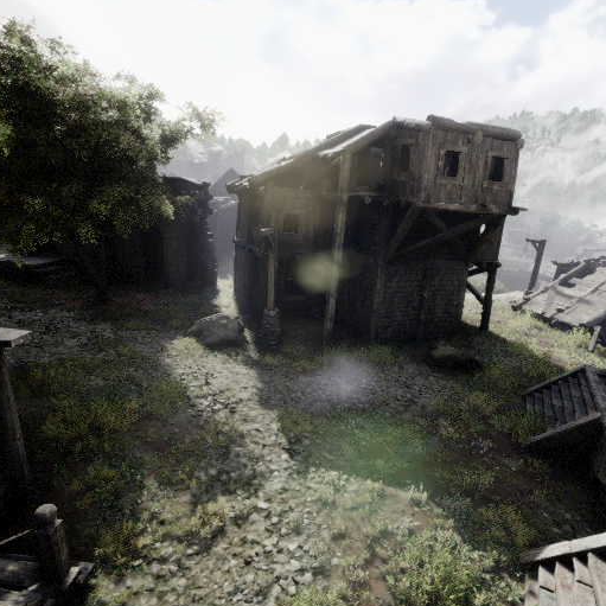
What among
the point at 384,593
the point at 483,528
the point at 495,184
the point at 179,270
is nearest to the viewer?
the point at 384,593

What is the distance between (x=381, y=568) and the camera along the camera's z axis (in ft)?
22.4

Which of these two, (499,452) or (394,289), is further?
(394,289)

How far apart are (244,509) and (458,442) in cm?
644

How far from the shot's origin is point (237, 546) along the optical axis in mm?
7345

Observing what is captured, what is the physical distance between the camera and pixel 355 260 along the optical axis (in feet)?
62.5

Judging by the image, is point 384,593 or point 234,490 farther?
point 234,490

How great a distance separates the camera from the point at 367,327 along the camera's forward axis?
18.2 m

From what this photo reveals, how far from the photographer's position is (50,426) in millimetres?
9589

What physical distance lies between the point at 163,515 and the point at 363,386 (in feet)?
25.8

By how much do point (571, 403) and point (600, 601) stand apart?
7.22 meters

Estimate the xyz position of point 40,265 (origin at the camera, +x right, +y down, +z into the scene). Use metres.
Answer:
(-14.91, -2.13, 23.06)

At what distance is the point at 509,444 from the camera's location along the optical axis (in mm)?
10750

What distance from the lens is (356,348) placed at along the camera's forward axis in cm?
1636

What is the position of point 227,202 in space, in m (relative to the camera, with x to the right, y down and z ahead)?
(-7.30, -9.83, 38.34)

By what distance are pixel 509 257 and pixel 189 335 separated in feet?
241

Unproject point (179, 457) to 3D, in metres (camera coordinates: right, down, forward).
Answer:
(-2.98, 3.77, 9.37)

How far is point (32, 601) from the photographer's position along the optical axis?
5443mm

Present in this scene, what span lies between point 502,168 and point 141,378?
626 inches

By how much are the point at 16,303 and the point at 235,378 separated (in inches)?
477

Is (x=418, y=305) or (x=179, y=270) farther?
(x=179, y=270)

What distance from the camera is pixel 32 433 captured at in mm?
9671

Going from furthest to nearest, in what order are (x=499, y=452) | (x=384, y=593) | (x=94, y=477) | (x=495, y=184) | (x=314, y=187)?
(x=314, y=187) > (x=495, y=184) > (x=499, y=452) > (x=94, y=477) > (x=384, y=593)
